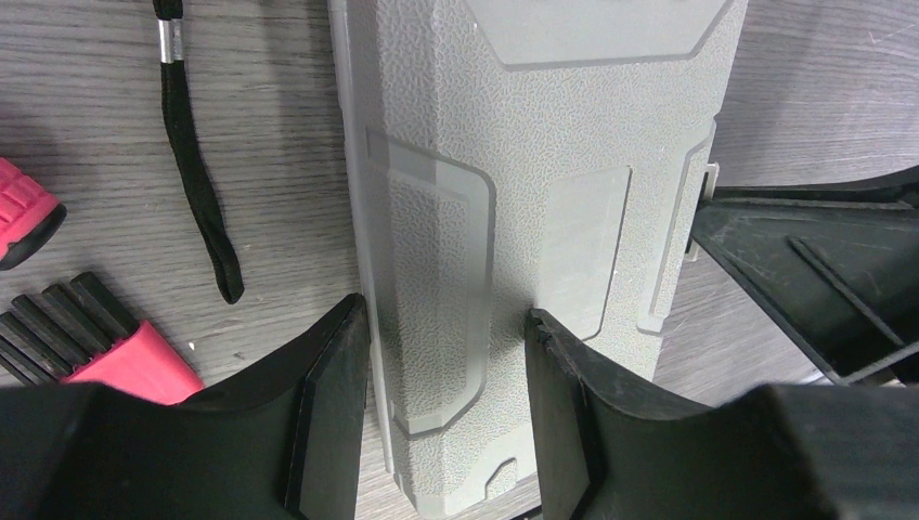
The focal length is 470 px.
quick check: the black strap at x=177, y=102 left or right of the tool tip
Left
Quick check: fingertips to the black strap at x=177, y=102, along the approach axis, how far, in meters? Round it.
About 0.02 meters
